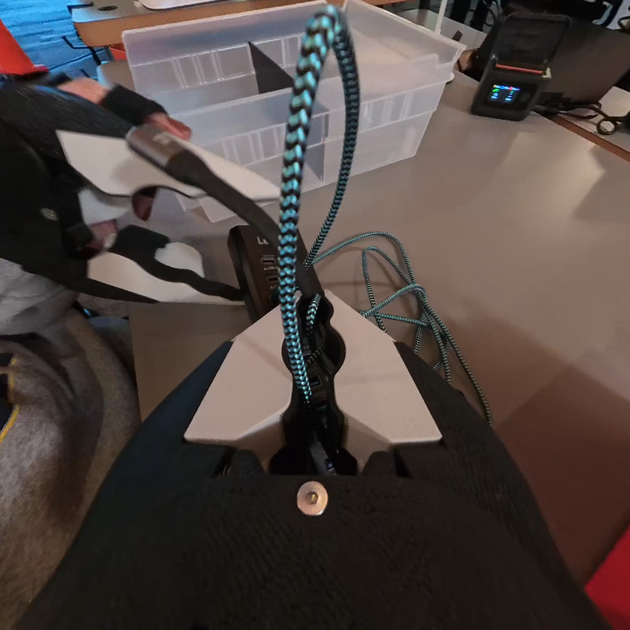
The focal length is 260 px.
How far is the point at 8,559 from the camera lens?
0.498 ft

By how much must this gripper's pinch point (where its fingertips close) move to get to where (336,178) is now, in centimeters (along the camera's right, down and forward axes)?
(2.5, -14.5, 15.4)

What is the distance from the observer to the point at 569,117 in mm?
379

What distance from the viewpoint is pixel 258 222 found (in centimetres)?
10.9

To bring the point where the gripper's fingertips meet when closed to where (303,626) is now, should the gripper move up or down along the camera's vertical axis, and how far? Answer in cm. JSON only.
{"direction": "down", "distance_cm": 5.7}

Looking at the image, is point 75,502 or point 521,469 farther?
point 75,502

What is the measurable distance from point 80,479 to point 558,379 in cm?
35.8

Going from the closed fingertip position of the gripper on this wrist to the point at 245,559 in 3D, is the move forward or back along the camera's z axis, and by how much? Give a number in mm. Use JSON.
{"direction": "back", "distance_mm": 110}

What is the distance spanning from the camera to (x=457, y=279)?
0.779 ft

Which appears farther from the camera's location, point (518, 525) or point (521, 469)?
point (521, 469)

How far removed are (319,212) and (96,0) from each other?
74.0cm

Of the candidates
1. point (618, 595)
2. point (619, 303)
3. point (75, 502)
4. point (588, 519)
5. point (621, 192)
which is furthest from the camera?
point (621, 192)

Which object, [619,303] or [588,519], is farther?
[619,303]

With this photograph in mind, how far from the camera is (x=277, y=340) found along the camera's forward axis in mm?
97

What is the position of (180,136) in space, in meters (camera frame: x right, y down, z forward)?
(-0.077, -0.102, 0.151)

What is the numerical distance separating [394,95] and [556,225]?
20.8 cm

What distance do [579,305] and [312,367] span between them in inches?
9.47

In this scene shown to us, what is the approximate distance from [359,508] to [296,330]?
4.8 cm

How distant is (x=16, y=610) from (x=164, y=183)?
247mm

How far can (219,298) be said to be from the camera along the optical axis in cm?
18.1

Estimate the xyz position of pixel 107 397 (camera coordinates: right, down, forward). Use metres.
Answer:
(-0.193, 0.077, 0.246)

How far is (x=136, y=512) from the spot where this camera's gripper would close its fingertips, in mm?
119

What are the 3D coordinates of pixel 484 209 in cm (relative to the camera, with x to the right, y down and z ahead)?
(18.2, -11.3, 28.3)

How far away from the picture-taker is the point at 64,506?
17.9 cm

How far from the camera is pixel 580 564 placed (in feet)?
0.461

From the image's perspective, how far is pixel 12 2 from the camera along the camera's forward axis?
10.888ft

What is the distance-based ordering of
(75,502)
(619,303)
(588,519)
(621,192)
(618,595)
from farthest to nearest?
(621,192), (619,303), (75,502), (588,519), (618,595)
